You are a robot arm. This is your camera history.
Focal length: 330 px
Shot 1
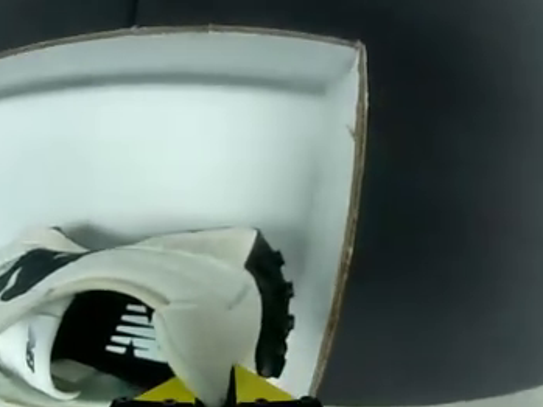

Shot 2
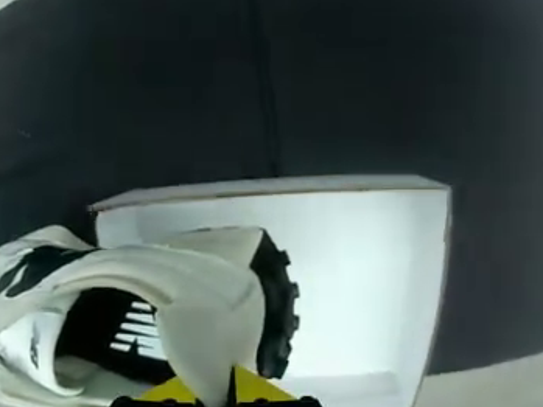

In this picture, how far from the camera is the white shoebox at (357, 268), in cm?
40.4
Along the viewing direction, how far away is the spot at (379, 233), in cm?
40.2
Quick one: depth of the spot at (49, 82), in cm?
39.3
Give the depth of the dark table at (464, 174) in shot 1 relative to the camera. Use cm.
28.2
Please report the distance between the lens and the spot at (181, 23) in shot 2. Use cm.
37.4
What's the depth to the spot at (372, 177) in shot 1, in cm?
27.9
